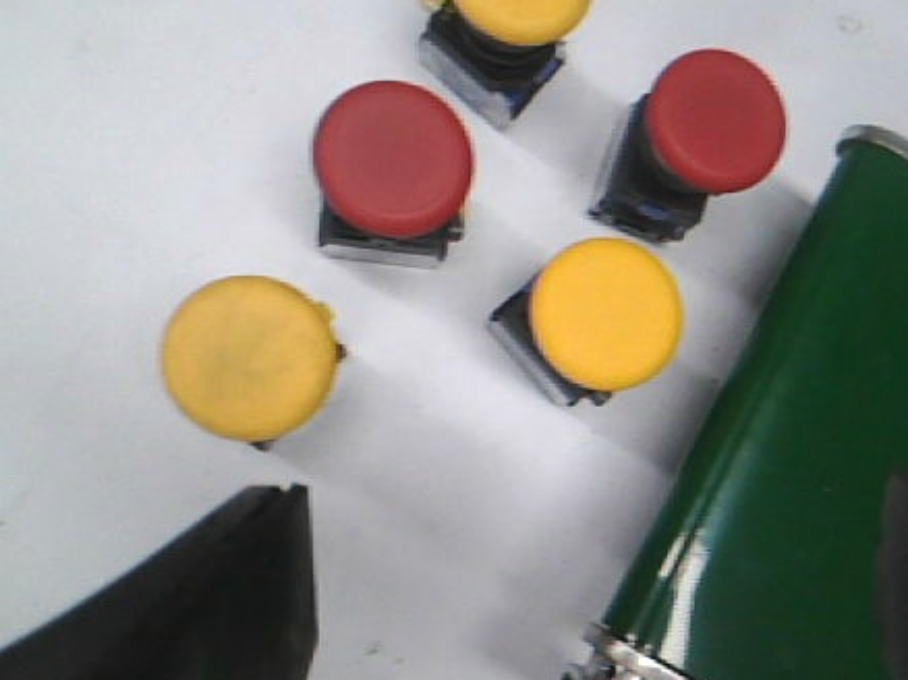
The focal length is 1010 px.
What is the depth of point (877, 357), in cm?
27.1
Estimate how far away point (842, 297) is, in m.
0.270
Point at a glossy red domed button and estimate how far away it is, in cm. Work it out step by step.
Pixel: (716, 129)
Edges: (665, 70), (768, 173)
Apparent size = sqrt((768 - 665)^2 + (173 - 70)^2) = 146 px
Physical size: about 3.7 cm
Depth = focal length * physical size / apparent size = 1010 * 3.7 / 146 = 25.6 cm
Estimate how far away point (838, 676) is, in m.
0.258
